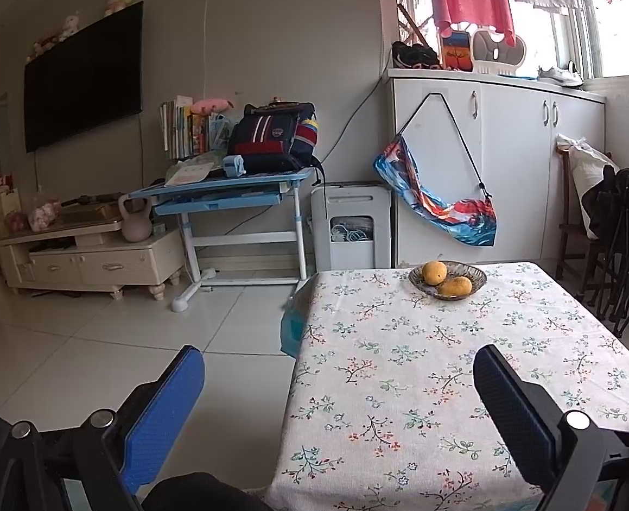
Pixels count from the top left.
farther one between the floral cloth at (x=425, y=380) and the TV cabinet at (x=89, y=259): The TV cabinet
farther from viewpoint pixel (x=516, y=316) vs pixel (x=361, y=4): Pixel (x=361, y=4)
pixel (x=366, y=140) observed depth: 159 cm
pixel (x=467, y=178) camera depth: 137 cm
